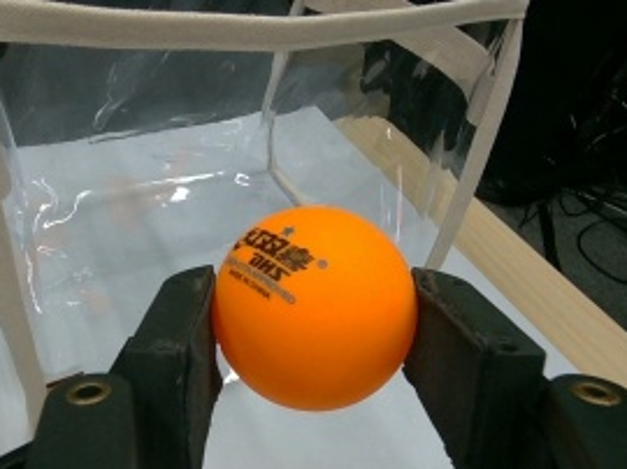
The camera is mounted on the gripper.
- the orange ball at column 314, row 293 width across: 0.031 metres
- viewer distance to the orange ball at column 314, row 293: 0.070 metres
